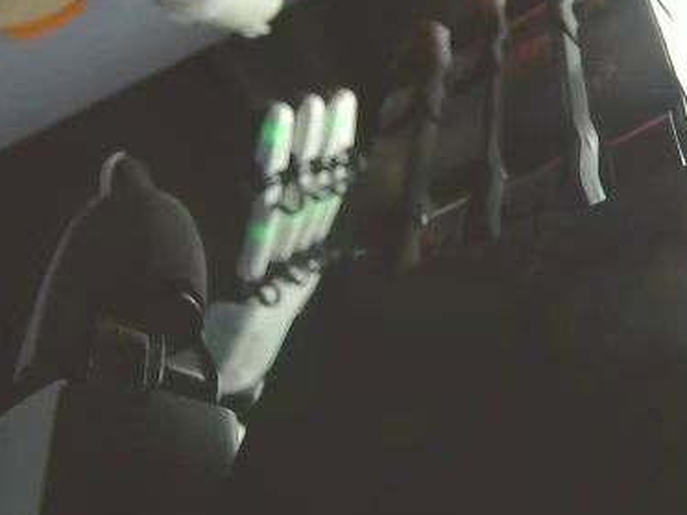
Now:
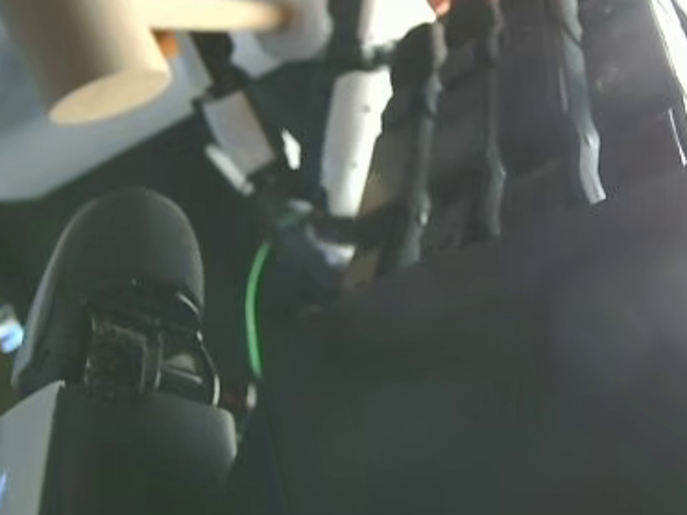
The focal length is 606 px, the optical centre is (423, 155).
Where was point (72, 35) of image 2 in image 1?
out of view
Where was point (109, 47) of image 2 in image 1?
out of view
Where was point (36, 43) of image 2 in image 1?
out of view
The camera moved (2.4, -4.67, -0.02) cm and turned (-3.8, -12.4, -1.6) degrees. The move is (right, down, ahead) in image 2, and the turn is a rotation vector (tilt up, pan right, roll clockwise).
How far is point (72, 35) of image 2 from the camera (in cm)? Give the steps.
Match in image 1: out of view, so can't triangulate
Depth by eye ≈ 18.9 cm
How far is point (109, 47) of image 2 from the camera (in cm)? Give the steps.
Match in image 1: out of view, so can't triangulate
Depth by eye ≈ 19.2 cm
